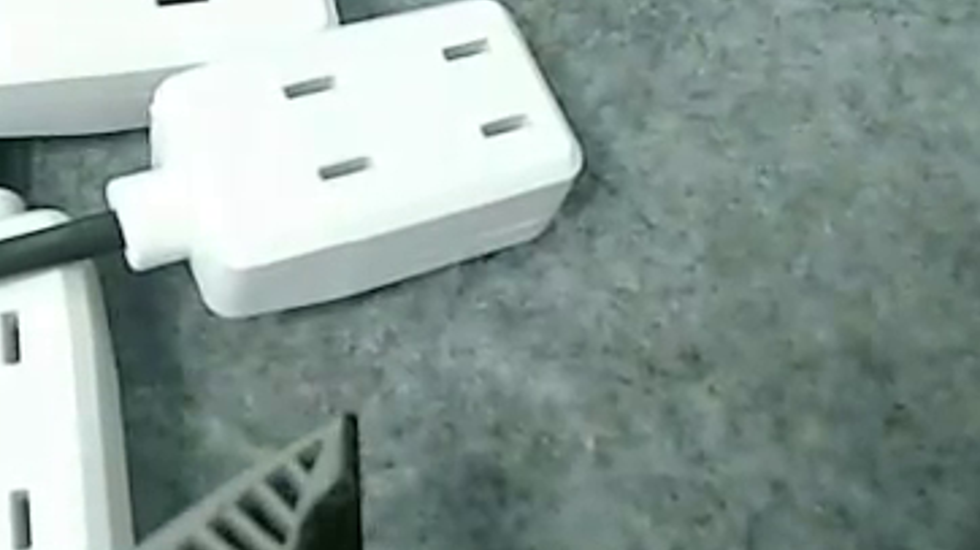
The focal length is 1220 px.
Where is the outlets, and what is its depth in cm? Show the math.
Location: (353, 147)
Edge pixels: (120, 226), (555, 102)
Span in the image = sqrt((555 - 120)**2 + (226 - 102)**2) = 452 px
Physical span ~ 5.7 cm
Depth = focal length * physical span / span in the image = 1220 * 5.7 / 452 = 15.4 cm
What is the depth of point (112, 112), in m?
0.164
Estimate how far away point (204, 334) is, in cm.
16.5
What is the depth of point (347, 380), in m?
0.164
